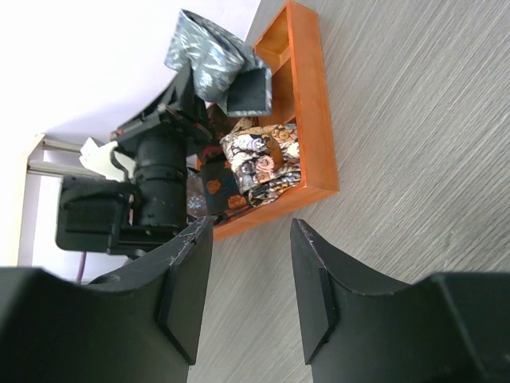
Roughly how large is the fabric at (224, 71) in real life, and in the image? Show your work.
Actual size: about 13.8 cm
Opposite edges: (172, 38), (271, 101)
Size in the image = sqrt((271 - 172)^2 + (101 - 38)^2) = 117 px
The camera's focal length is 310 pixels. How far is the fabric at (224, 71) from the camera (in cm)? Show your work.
Depth = focal length * actual size / size in the image = 310 * 13.8 / 117 = 36.6 cm
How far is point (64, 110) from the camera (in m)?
0.627
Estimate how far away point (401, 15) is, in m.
0.303
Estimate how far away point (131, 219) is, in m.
0.307
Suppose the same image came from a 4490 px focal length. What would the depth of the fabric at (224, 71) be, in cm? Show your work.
Depth = focal length * actual size / size in the image = 4490 * 13.8 / 117 = 529.6 cm
